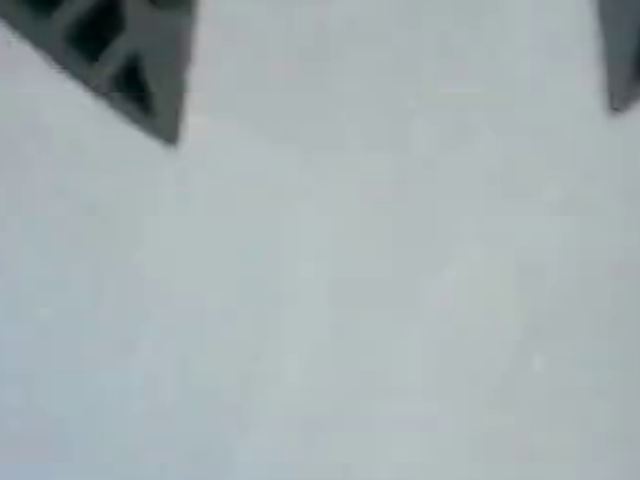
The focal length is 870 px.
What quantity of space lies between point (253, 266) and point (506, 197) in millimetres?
75

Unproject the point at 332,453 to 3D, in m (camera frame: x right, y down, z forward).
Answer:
(0.003, 0.060, 0.243)

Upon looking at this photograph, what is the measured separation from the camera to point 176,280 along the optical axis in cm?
24.7

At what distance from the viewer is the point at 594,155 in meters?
0.25

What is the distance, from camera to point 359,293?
24.9cm

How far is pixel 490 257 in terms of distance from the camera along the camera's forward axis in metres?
0.25

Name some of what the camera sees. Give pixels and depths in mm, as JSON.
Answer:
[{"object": "paper", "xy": [299, 452], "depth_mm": 243}]

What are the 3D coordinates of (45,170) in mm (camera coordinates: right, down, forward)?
(-79, -20, 248)

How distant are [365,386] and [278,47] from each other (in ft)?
0.33

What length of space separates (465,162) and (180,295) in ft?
0.29

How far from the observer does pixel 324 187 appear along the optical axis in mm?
252

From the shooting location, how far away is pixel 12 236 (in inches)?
9.68

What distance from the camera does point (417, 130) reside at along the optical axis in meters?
0.25

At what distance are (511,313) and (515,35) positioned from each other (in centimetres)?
8.0

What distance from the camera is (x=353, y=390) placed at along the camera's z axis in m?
0.24
